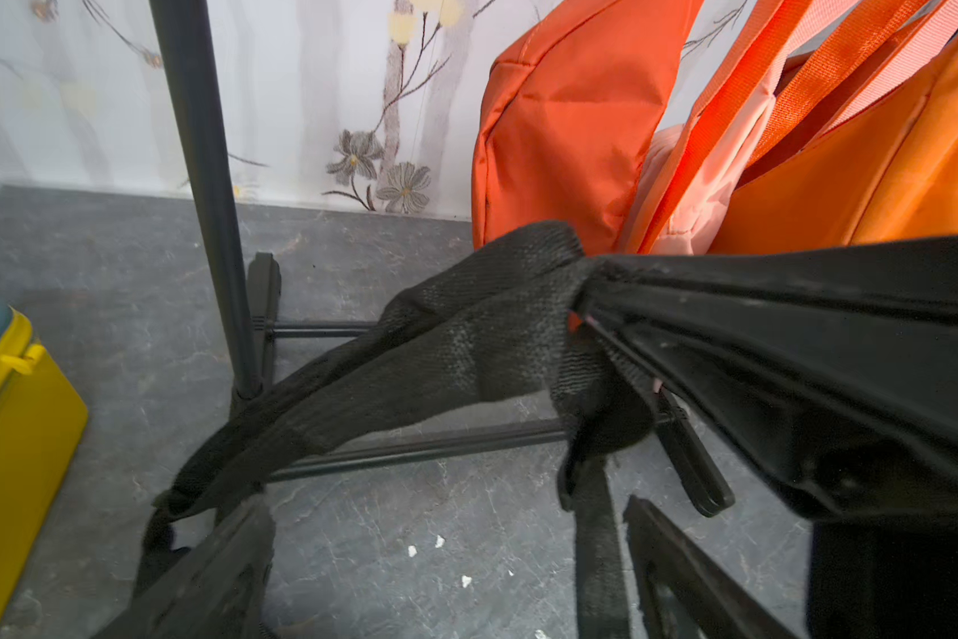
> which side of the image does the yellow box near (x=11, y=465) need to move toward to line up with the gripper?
right
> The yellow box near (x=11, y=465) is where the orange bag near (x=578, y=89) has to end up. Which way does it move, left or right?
left
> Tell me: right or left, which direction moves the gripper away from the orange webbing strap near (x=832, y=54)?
left
